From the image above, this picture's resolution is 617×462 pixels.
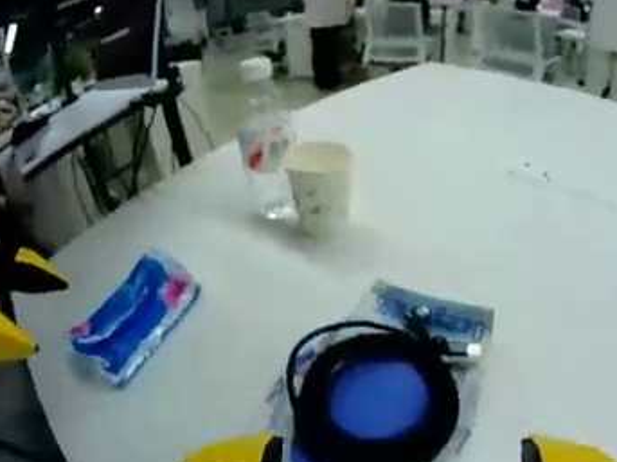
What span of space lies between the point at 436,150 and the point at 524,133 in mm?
181

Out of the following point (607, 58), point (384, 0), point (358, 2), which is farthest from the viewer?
point (358, 2)

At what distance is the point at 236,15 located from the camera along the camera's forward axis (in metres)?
4.455

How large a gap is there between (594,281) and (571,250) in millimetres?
48

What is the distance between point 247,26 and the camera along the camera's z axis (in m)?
4.281

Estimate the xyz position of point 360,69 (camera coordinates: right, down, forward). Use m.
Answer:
(0.439, -1.563, 3.435)

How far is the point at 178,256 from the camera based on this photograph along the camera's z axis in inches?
16.40

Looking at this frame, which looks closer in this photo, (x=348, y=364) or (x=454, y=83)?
(x=348, y=364)

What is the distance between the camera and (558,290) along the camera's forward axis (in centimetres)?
28.0

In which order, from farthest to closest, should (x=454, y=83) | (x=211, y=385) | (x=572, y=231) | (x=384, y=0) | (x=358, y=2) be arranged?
(x=358, y=2) → (x=384, y=0) → (x=454, y=83) → (x=572, y=231) → (x=211, y=385)

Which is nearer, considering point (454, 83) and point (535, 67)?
point (454, 83)

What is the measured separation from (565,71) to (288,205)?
2.907 metres

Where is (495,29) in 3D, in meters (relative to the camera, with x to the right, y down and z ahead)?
(1.182, -1.419, 2.125)

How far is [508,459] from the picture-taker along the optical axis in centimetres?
18.0

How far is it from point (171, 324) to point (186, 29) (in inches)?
202.60

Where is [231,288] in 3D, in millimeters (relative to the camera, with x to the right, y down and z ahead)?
(-75, 53, 358)

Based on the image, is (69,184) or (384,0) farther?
(384,0)

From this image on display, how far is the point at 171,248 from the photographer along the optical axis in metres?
0.431

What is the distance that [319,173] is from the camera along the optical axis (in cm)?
34.5

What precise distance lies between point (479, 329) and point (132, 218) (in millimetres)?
475

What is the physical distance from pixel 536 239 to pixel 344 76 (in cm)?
343.0

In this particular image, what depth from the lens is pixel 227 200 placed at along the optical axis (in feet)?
1.642

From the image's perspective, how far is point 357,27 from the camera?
312.0cm
